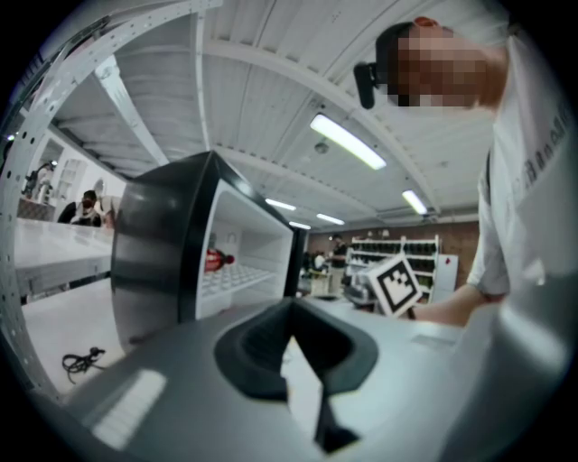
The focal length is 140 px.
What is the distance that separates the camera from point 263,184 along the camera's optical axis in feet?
12.357

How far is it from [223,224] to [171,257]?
33.5cm

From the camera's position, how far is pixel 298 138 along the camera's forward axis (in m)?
1.955

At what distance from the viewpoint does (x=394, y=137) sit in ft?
4.627

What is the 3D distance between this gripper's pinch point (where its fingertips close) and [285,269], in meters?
0.371

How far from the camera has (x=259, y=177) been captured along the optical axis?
133.11 inches

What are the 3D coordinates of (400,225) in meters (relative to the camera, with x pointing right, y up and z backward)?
(3.596, 0.183, -3.730)

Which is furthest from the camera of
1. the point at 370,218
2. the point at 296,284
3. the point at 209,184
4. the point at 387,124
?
the point at 370,218

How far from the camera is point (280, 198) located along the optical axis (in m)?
4.490

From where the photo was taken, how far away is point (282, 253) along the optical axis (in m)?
0.480

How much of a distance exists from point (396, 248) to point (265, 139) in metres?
4.388

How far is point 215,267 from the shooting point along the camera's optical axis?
309mm

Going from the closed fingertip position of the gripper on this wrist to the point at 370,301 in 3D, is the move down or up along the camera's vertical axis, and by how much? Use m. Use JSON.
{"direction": "down", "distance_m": 0.032}

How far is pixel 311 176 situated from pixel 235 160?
5.667ft

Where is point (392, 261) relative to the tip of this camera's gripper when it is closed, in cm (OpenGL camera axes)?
(12.1, 1.5, -3.6)

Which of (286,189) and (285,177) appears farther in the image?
(286,189)

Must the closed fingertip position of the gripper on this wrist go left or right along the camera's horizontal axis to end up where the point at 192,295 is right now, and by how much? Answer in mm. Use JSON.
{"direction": "left", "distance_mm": 105}

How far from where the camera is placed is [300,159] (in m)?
2.506

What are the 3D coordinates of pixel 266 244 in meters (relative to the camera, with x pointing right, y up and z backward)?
(-0.086, -0.050, -0.496)

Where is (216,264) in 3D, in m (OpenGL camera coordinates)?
(-0.185, -0.086, -0.310)

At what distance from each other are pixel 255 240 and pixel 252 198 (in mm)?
325

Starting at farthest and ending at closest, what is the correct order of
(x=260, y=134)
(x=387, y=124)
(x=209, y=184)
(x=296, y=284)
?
(x=260, y=134)
(x=387, y=124)
(x=296, y=284)
(x=209, y=184)

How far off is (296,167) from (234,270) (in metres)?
2.846

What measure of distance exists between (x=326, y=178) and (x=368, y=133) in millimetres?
1508

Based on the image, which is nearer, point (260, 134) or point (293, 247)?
point (293, 247)

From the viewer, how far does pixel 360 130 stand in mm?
1512
